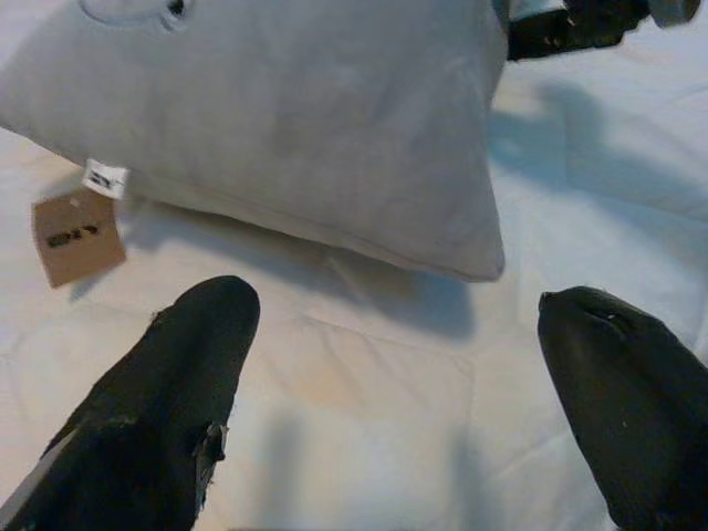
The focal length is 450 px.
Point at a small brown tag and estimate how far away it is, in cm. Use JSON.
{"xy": [77, 238], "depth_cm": 23.0}
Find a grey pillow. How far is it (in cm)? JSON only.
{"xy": [321, 121], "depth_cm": 16.5}
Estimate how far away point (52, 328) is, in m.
0.240
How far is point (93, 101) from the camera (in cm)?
19.0
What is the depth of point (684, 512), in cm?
6.1
